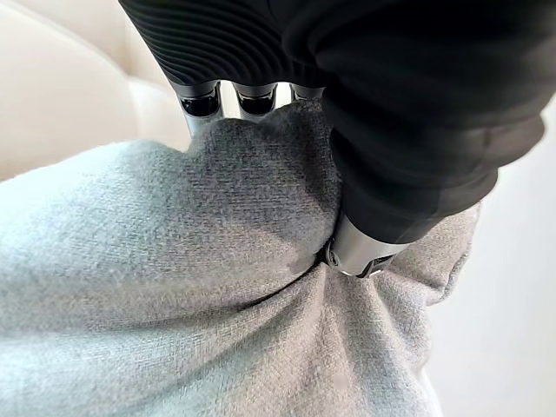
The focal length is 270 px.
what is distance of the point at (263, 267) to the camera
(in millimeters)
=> The point at (263, 267) sits 78 mm from the camera.
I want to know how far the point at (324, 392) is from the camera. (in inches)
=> The distance from the camera to the point at (324, 392) is 3.5 in.
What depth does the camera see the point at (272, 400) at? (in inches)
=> The point at (272, 400) sits 3.2 in from the camera.
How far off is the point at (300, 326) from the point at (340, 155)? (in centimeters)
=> From the point at (340, 155) to the point at (300, 326) it is 5.8 cm.
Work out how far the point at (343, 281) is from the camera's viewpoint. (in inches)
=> The point at (343, 281) has a depth from the camera of 4.1 in.
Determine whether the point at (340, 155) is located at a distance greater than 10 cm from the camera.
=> No
